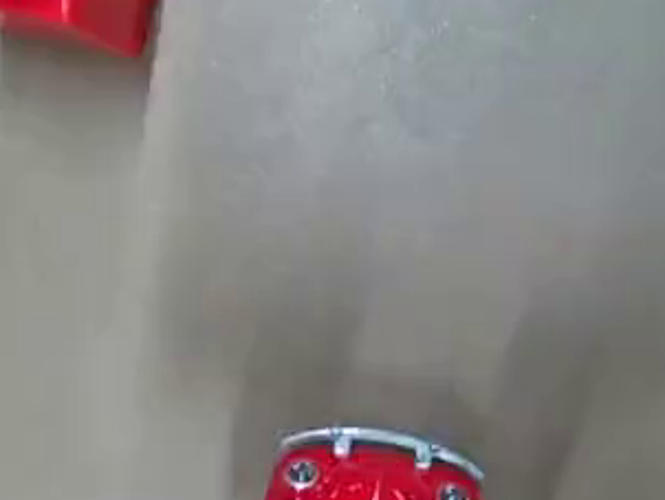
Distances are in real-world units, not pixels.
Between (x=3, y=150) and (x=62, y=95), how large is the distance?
18 mm

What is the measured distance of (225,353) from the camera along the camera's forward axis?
187mm

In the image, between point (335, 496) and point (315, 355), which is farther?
point (315, 355)

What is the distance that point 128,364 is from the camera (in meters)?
0.189

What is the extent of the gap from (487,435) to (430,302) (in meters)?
0.032

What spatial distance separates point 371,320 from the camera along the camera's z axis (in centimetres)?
18.4

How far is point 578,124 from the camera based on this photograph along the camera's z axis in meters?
0.179

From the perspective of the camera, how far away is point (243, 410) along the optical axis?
0.187m

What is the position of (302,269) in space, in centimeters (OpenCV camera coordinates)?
(-0.6, 0.5, 18.5)

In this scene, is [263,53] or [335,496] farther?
[263,53]

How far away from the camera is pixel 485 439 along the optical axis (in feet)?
0.598

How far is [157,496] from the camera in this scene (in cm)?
19.0

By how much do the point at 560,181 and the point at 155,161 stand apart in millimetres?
86

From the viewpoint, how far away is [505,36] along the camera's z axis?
17.9 cm

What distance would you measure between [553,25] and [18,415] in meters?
0.143

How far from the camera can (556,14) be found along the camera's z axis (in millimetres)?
178

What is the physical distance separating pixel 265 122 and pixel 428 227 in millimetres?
41

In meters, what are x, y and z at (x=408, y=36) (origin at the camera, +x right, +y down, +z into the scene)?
(0.016, -0.043, 0.181)

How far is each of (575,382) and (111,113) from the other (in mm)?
114

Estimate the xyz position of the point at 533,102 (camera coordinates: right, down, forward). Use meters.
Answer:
(0.042, -0.030, 0.179)

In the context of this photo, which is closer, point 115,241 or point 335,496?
point 335,496
